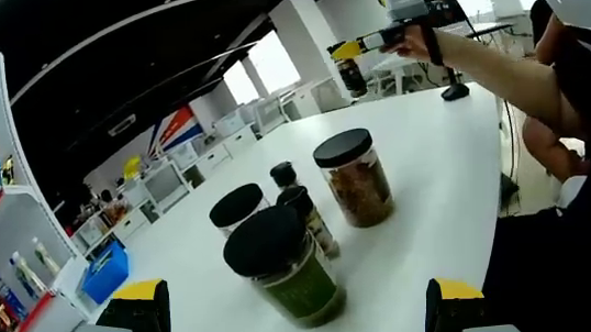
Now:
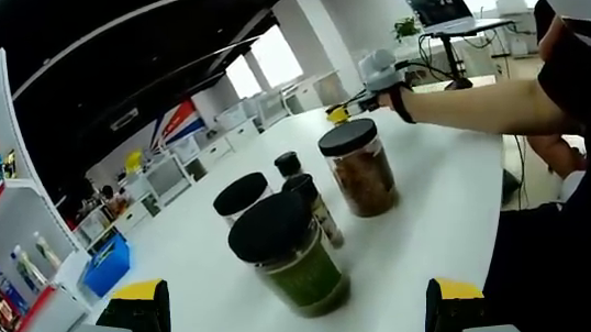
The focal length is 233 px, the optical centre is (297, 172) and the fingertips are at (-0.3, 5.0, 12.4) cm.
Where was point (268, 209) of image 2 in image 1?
[263, 223]
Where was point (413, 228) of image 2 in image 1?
[409, 237]
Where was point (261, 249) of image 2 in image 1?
[256, 263]
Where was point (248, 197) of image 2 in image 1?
[244, 208]
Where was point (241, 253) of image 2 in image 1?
[236, 267]
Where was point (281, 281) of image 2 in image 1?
[277, 294]
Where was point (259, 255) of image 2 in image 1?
[254, 269]
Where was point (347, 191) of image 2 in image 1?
[343, 202]
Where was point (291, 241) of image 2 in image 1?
[286, 254]
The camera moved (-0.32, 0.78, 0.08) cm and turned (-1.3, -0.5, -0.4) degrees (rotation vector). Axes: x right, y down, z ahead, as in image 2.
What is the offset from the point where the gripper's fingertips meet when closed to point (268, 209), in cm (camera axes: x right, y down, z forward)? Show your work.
Match in image 1: (263, 223)
Lens distortion: small
With the camera's turn undone = (263, 223) rotated by (1.3, 0.5, 0.4) degrees = (265, 217)
Parallax in y = 217 - 209 = 8 px, too small to triangulate
Depth ≈ 22.6 cm
Right of the camera = (x - centre x) · depth / focal length = (268 - 297) · 22.6 / 233 = -2.8 cm
Down from the camera = (y - centre y) · depth / focal length = (209 - 172) · 22.6 / 233 = 3.6 cm
From the fingertips = (right, down, depth) - fingertips = (-2.8, 3.6, 22.6) - (-0.3, 5.0, 12.4) = (-2.5, -1.4, 10.2) cm
Would closing now pinch that exact spot? no
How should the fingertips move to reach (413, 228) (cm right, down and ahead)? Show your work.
Match in image 1: (409, 237)
Lens distortion: too large to triangulate
Depth ≈ 26.4 cm
Right of the camera ≈ 14.8 cm
Down from the camera ≈ 7.1 cm
From the fingertips = (right, down, depth) - fingertips = (14.8, 7.1, 26.4) - (-0.3, 5.0, 12.4) = (15.1, 2.1, 14.0) cm
Would closing now pinch that exact spot? no
